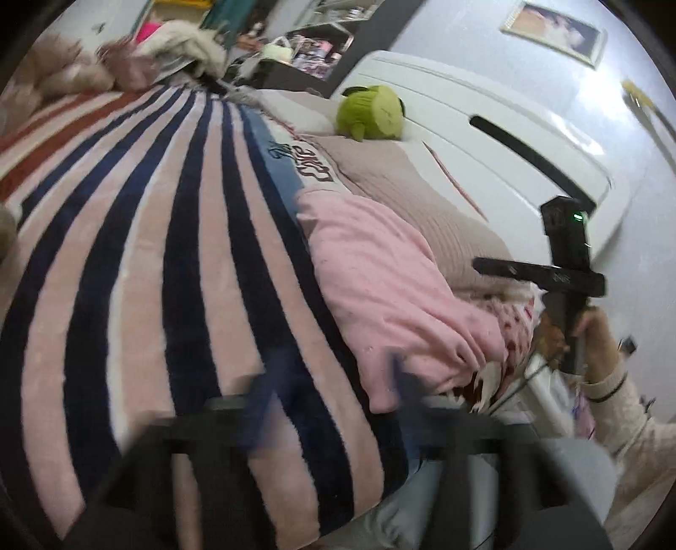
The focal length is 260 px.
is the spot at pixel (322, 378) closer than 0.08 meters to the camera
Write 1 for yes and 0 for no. 0
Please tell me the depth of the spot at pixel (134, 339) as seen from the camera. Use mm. 123 millimeters
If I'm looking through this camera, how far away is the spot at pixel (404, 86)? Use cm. 89.7 centimeters
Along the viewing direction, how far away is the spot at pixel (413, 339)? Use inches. 7.8 inches
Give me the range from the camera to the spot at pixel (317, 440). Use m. 0.142 meters
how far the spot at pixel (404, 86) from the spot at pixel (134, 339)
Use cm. 129.0 centimeters
